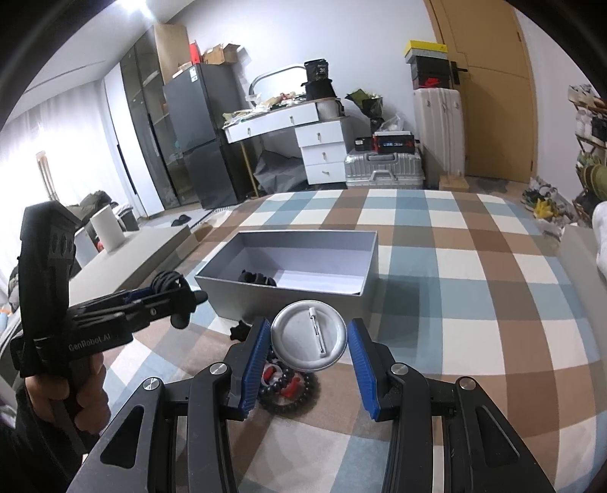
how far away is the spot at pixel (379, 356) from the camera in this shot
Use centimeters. I'd estimate 8.4 centimeters.
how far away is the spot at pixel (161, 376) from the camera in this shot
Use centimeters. I'd estimate 20.7 centimeters.
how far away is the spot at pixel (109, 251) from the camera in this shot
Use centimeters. I'd estimate 48.9 centimeters.
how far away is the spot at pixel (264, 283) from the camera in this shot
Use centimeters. I'd estimate 26.4 centimeters.
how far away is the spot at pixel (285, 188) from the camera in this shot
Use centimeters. I'd estimate 186.0 centimeters.
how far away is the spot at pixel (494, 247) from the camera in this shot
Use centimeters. I'd estimate 27.0 centimeters.
